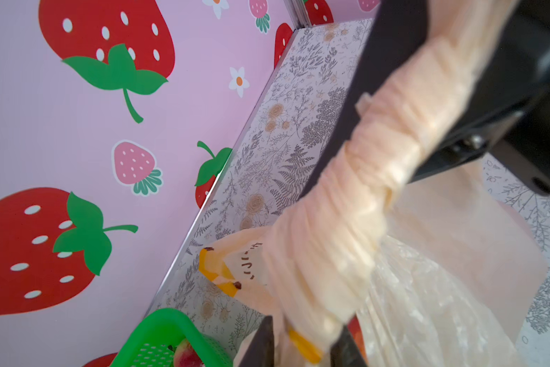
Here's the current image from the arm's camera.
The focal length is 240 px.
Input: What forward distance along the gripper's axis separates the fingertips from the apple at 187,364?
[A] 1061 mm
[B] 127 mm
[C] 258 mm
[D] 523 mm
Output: B
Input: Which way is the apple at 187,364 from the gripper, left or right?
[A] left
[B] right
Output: A
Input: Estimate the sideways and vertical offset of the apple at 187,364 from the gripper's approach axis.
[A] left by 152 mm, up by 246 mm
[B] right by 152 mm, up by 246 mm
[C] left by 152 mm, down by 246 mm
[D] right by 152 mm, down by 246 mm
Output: C
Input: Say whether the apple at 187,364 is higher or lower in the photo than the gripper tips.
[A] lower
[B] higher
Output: A
